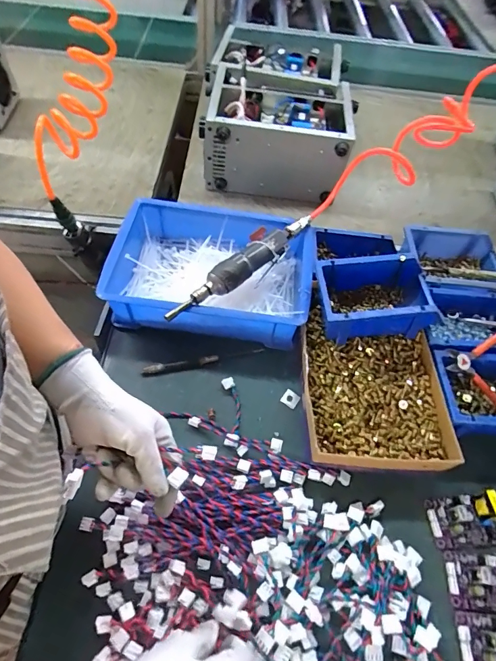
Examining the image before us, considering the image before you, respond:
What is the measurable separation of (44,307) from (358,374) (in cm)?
38.4

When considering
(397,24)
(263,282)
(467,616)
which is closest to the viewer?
(467,616)

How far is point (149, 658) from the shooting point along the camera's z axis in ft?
1.057

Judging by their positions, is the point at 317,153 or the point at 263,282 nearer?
the point at 263,282

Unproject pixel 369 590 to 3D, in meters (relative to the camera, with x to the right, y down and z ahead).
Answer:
(0.130, 0.276, 0.428)

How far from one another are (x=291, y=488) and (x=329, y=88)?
0.786 meters

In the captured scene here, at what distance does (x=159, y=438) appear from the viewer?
38.3 cm

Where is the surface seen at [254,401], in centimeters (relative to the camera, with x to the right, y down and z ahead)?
(0.9, 9.8, 54.8)

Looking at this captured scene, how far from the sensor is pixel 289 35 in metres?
1.363

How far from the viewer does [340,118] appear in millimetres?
798

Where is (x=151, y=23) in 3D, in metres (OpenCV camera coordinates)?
(-0.372, -1.176, 1.427)

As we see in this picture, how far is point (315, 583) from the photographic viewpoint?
1.427 ft

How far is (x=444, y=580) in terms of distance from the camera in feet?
1.485

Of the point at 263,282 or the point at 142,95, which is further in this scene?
the point at 142,95

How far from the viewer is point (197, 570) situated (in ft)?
1.413

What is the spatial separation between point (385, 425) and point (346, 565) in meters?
0.163

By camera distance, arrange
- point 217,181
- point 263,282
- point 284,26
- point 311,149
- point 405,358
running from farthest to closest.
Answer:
point 284,26
point 217,181
point 311,149
point 263,282
point 405,358

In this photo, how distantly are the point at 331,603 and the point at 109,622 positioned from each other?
0.739ft

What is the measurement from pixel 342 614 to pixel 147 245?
56.8 centimetres

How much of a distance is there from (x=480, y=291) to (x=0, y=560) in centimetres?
65.0

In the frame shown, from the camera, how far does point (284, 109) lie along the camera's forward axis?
30.49 inches

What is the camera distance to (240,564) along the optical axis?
0.424 meters

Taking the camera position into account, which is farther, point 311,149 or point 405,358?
point 311,149
